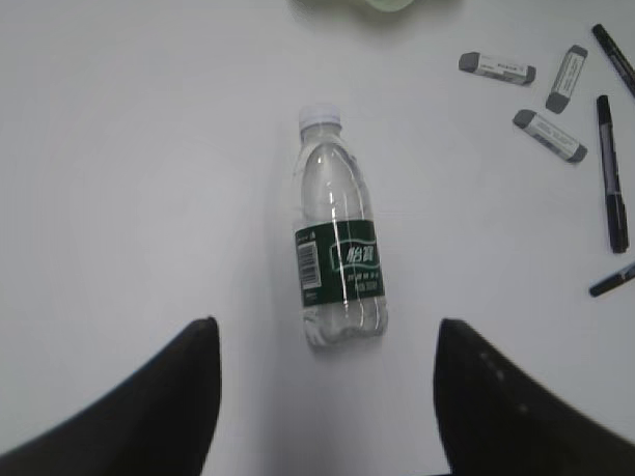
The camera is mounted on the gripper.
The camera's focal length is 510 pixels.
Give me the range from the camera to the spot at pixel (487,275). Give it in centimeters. 41.4 cm
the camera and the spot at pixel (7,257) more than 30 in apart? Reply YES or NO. NO
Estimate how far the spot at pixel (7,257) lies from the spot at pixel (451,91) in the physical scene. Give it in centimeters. 37.5 cm
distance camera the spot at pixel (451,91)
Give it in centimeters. 44.1 cm
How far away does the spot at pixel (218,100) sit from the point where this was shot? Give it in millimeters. 414 mm
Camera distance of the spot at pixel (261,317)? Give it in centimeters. 38.6 cm
